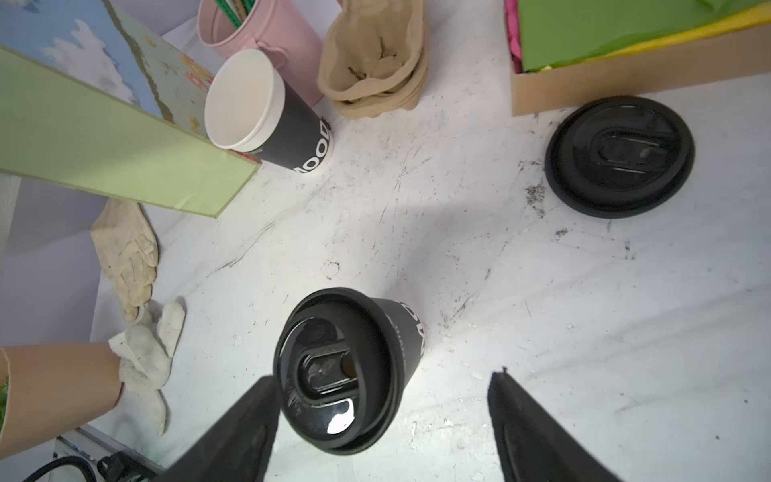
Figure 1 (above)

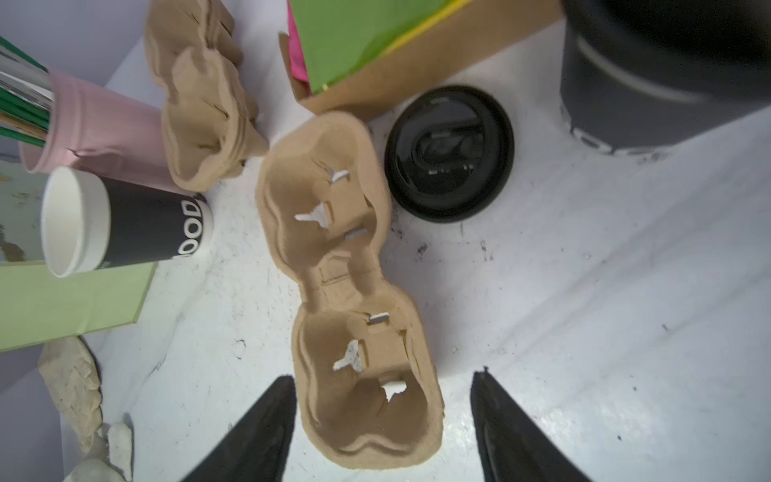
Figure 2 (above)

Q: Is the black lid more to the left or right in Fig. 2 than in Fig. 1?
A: left
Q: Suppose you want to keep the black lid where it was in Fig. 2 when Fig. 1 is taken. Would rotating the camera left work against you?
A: yes
